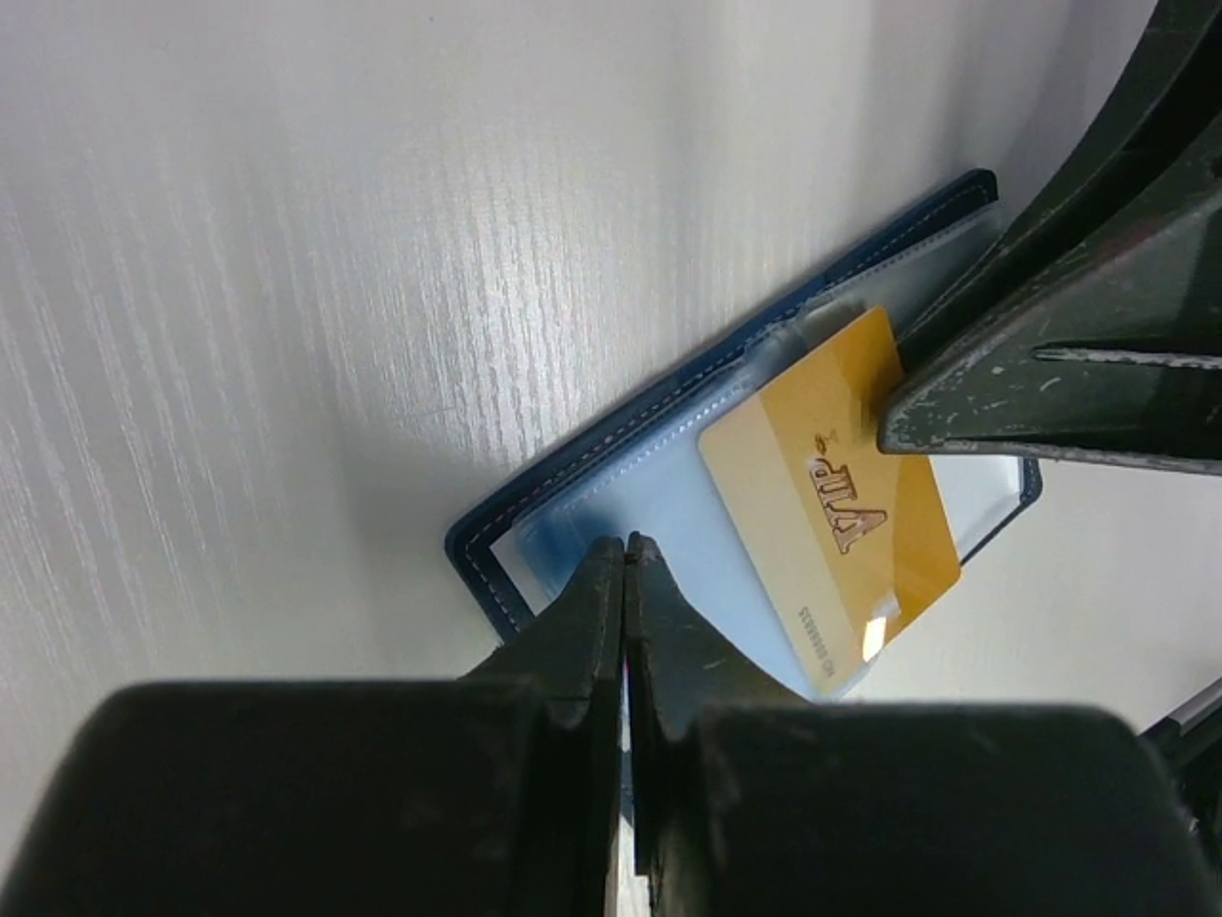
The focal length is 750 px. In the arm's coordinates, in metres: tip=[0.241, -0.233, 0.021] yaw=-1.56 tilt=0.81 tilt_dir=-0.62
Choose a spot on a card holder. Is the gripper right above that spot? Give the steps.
Card holder: at (631, 472)
Where the gripper would land: (599, 539)
Error right in the picture ≈ 0.004 m
Error up in the picture ≈ 0.015 m
Picture right, in the arm's axes = (cos(yaw), sin(yaw)) = (cos(-1.56), sin(-1.56)) = (0.011, -1.000)
Picture up, in the arm's axes = (-sin(yaw), cos(yaw)) = (1.000, 0.011)
Move = error right * picture right + error up * picture up = 0.004 * (0.011, -1.000) + 0.015 * (1.000, 0.011) = (0.015, -0.004) m
Target = tip + move = (0.241, -0.233) + (0.015, -0.004) = (0.256, -0.237) m
Length of the move = sqrt(0.015^2 + (-0.004)^2) = 0.016 m
Lined up (within 0.02 m)? 0.016 < 0.02, so yes
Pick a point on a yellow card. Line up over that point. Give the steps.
Yellow card: at (842, 526)
Where the gripper would land: (599, 539)
Error right in the picture ≈ 0.061 m
Error up in the picture ≈ -0.006 m
Picture right, in the arm's axes = (cos(yaw), sin(yaw)) = (cos(-1.56), sin(-1.56)) = (0.011, -1.000)
Picture up, in the arm's axes = (-sin(yaw), cos(yaw)) = (1.000, 0.011)
Move = error right * picture right + error up * picture up = 0.061 * (0.011, -1.000) + (-0.006) * (1.000, 0.011) = (-0.005, -0.061) m
Target = tip + move = (0.241, -0.233) + (-0.005, -0.061) = (0.236, -0.294) m
Length of the move = sqrt((-0.005)^2 + (-0.061)^2) = 0.061 m
Lined up before the move (within 0.02 m)? 0.061 >= 0.02, so no
